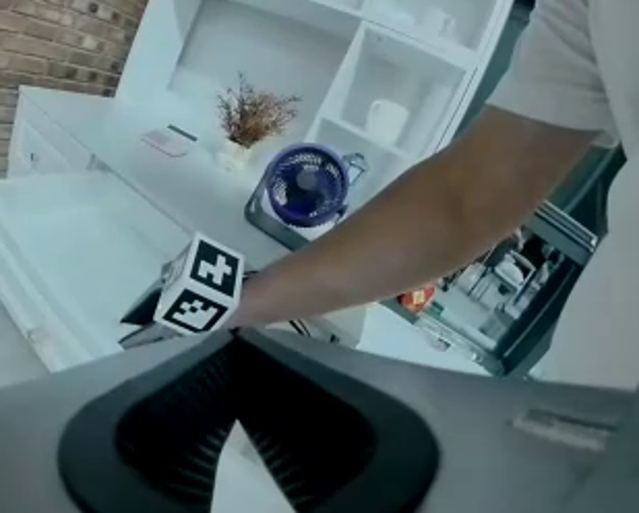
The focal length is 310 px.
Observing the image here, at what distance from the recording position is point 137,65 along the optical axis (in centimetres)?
81.6

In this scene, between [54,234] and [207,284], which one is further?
[54,234]

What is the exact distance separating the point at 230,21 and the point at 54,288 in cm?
113.3

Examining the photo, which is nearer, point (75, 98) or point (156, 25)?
point (75, 98)

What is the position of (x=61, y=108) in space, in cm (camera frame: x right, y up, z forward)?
(-65.4, 36.5, 55.5)

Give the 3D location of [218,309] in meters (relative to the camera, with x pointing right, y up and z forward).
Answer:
(-0.099, -0.056, 0.310)

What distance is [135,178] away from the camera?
51.4 cm

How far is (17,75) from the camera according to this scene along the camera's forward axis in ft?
1.759

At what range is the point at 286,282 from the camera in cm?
34.7

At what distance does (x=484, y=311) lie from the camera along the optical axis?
3.917m

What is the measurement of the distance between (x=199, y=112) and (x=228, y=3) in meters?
0.453

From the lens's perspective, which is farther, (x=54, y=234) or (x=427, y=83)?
(x=427, y=83)

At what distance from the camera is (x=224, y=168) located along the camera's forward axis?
79.0 centimetres

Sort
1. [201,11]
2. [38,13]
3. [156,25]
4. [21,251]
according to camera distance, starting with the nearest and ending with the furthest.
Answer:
[21,251] → [38,13] → [156,25] → [201,11]

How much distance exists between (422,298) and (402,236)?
124.6cm

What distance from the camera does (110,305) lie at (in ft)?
1.343

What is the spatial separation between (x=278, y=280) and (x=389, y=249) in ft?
0.399

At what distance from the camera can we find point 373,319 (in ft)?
4.485

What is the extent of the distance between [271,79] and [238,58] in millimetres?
162

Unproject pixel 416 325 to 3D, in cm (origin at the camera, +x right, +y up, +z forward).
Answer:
(43.8, -31.3, 147.7)

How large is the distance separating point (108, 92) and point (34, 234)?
873mm

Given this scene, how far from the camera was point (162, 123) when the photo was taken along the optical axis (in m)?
0.841

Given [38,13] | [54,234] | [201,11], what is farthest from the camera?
[201,11]
